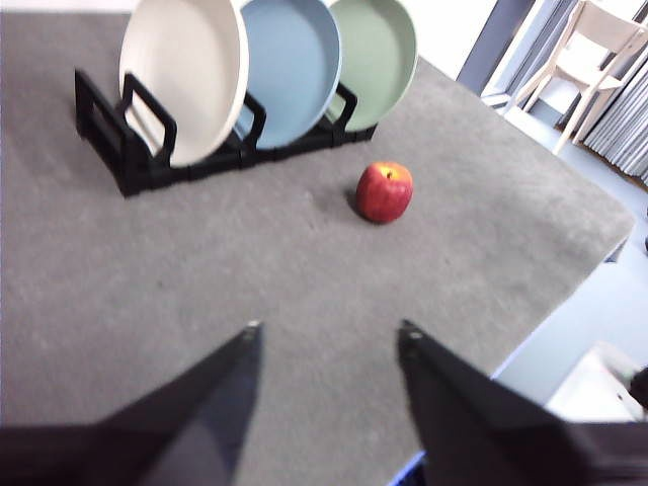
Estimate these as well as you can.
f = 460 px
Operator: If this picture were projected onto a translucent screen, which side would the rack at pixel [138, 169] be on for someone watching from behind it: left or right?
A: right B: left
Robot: A
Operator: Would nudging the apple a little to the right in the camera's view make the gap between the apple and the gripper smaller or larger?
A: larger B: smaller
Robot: A
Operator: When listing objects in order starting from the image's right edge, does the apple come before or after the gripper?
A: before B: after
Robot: A
